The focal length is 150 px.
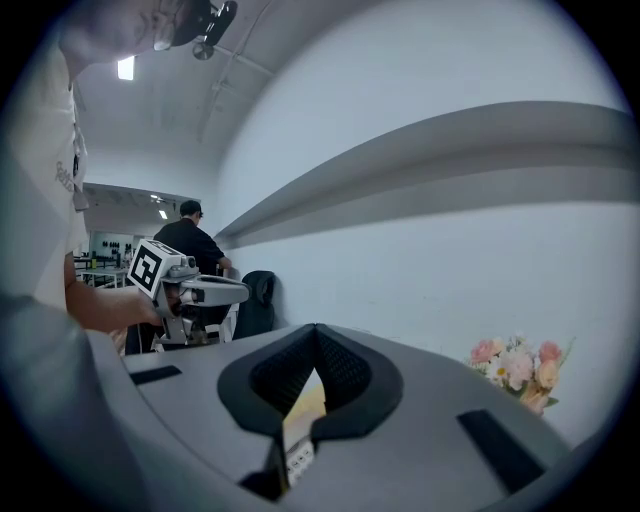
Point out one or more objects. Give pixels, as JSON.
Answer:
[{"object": "keypad", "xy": [299, 456]}]

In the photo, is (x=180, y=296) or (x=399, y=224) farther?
(x=399, y=224)

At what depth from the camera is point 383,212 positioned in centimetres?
43.7

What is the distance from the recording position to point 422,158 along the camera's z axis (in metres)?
0.330

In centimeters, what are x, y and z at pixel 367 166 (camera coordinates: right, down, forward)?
(14.2, -25.7, 40.1)

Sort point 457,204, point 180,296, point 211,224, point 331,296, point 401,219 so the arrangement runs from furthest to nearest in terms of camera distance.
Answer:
point 211,224, point 331,296, point 401,219, point 457,204, point 180,296

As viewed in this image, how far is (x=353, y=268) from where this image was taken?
50.4 centimetres

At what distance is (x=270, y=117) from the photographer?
2.548 ft

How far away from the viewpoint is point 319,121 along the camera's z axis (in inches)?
16.57

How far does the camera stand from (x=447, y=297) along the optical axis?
0.304 meters

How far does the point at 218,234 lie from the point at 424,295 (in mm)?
1905

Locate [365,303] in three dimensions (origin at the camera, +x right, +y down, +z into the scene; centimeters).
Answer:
(15.0, 16.3, 46.5)

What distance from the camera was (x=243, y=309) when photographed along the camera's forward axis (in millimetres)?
934

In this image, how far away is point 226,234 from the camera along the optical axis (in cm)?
152.9

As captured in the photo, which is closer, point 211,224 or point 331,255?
point 331,255

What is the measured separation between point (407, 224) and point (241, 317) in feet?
3.598

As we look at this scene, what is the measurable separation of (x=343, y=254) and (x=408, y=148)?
1.250ft

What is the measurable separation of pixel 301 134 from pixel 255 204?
40.0 cm
